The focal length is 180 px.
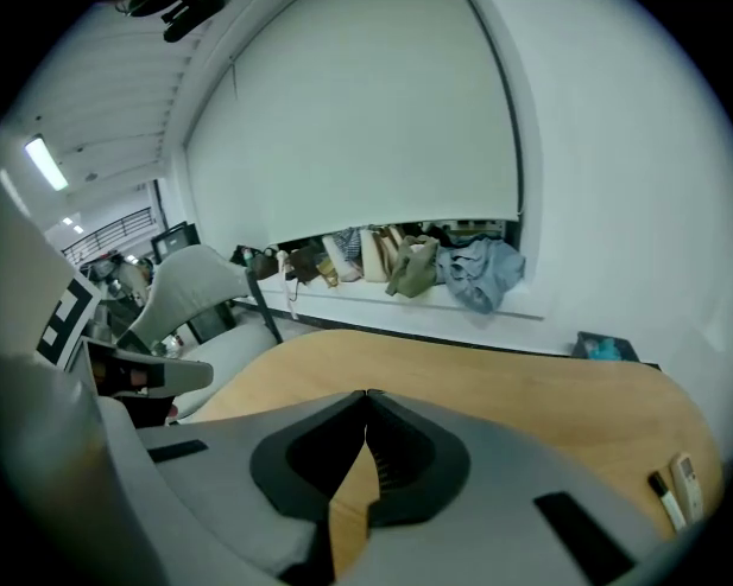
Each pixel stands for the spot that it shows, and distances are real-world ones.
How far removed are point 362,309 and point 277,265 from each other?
3.153 ft

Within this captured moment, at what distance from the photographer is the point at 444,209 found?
0.726 meters

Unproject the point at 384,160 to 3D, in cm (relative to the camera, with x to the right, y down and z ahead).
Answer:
(8.1, -62.9, 74.0)

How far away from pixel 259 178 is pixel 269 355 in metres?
1.416

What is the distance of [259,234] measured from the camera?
1.441 metres

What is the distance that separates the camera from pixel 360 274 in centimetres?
90.1

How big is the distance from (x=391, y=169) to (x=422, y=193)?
0.622 feet

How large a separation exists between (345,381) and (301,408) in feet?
0.775

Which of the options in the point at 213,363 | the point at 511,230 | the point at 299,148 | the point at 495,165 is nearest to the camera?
the point at 213,363

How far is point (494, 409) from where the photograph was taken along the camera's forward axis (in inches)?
7.25

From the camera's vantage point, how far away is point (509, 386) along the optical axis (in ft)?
0.679

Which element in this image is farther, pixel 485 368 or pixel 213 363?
pixel 213 363

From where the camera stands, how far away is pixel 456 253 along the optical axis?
0.755 metres

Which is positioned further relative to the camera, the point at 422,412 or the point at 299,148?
the point at 299,148

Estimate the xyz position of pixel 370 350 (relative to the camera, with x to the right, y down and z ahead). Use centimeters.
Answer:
(0.7, 11.8, 35.4)

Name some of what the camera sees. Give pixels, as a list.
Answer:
- marker (663,499)
- white stick (688,472)

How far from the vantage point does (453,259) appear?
0.727 metres

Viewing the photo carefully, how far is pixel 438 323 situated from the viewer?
2.547 ft
